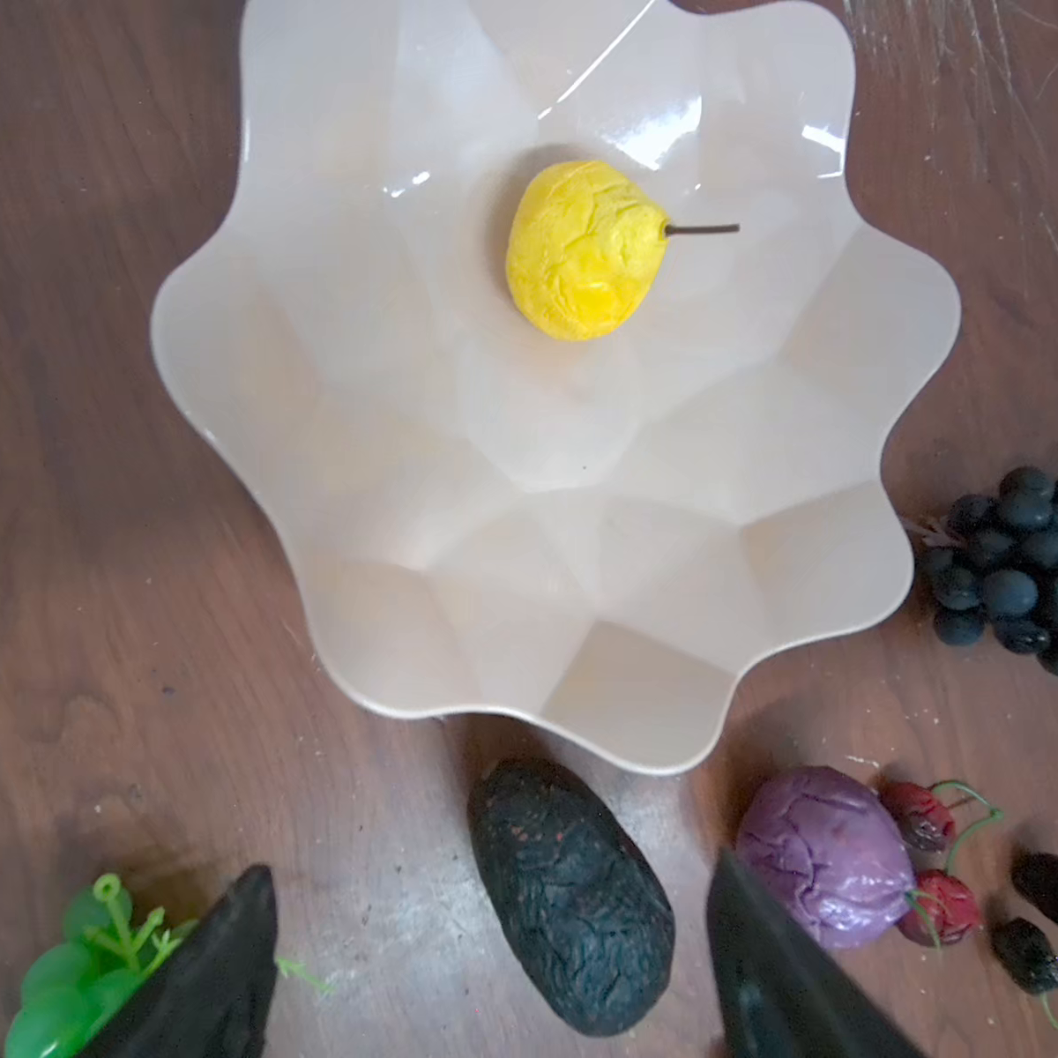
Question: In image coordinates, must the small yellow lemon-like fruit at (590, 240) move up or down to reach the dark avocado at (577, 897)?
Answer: down

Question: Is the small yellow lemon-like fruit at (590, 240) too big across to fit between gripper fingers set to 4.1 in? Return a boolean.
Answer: false

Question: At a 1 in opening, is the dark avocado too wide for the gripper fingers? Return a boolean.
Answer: true

